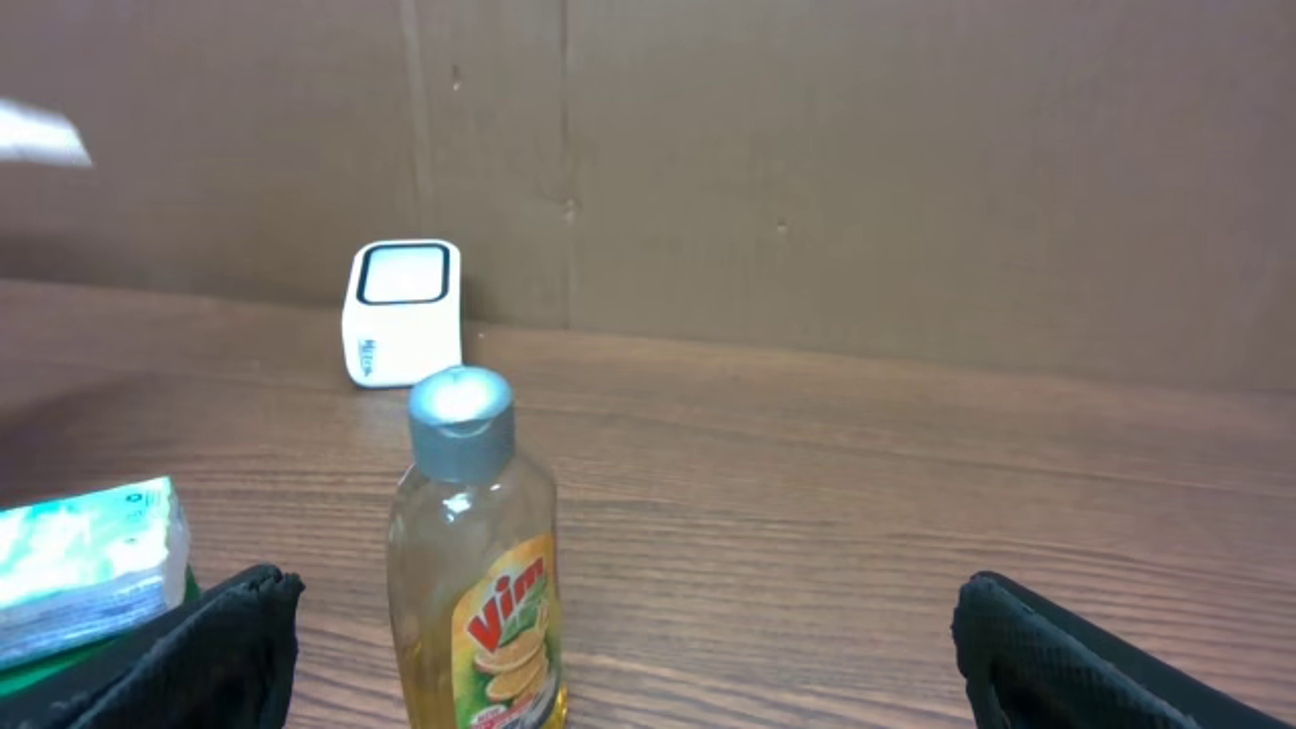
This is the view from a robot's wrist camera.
(1) gripper aperture needed for the white barcode scanner? A rough figure will do.
Solution: It measures about 3 inches.
(2) Pick the farther one: the bottle or the white barcode scanner.
Solution: The more distant is the white barcode scanner.
